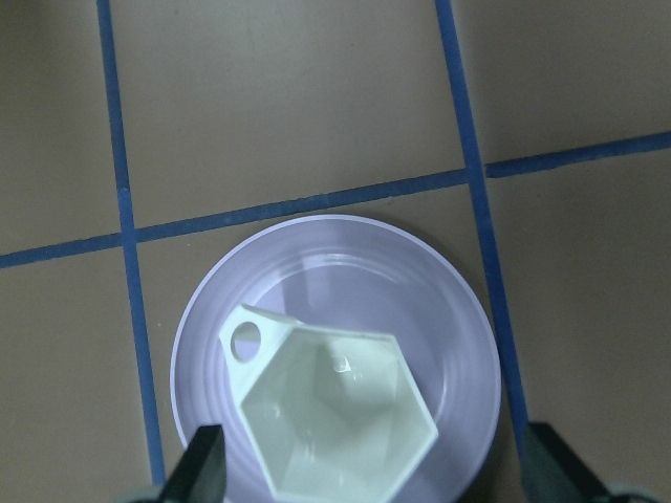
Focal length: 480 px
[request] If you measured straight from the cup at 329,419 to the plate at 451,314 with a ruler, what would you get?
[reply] Approx. 0.101m
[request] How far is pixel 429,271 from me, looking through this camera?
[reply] Approx. 0.296m
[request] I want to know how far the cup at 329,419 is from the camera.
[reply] Approx. 0.305m
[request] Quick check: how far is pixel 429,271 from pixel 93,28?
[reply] Approx. 0.298m
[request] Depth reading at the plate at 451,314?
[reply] Approx. 0.297m
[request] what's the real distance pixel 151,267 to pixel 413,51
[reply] Approx. 0.230m
